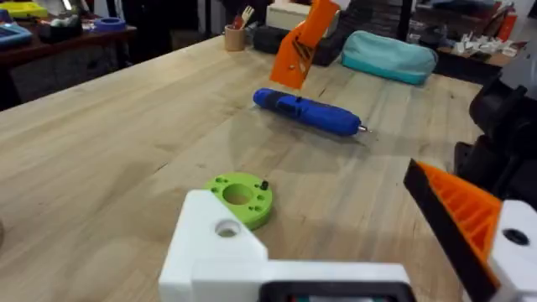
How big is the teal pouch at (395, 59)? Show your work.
Real span ≈ 22.9 cm
Edge pixels: (344, 46), (432, 69)
Span in the image = √((432 - 344)² + (69 - 46)²) = 91 px
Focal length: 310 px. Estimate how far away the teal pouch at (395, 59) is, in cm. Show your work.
Depth = focal length × real span / span in the image = 310 × 22.9 / 91 = 78.0 cm
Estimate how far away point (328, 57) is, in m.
0.82
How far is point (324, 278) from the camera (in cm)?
8.2
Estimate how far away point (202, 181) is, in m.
0.41
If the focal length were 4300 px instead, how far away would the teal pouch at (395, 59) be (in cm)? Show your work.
Depth = focal length × real span / span in the image = 4300 × 22.9 / 91 = 1082.1 cm
